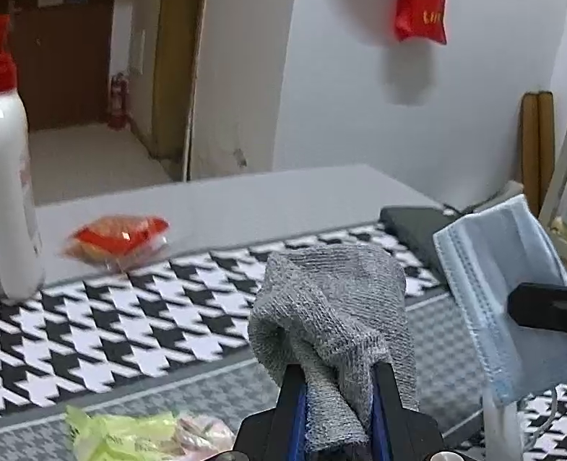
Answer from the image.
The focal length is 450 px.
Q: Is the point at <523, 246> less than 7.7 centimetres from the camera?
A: no
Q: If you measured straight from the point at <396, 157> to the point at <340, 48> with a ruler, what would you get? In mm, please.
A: Roughly 531 millimetres.
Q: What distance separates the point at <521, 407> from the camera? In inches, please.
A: Looks like 9.5 inches.
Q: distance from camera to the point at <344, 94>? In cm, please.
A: Roughly 145.4 centimetres from the viewpoint.
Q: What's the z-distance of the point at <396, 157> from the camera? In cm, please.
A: It's about 170.3 centimetres away.
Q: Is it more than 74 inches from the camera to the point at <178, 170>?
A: yes
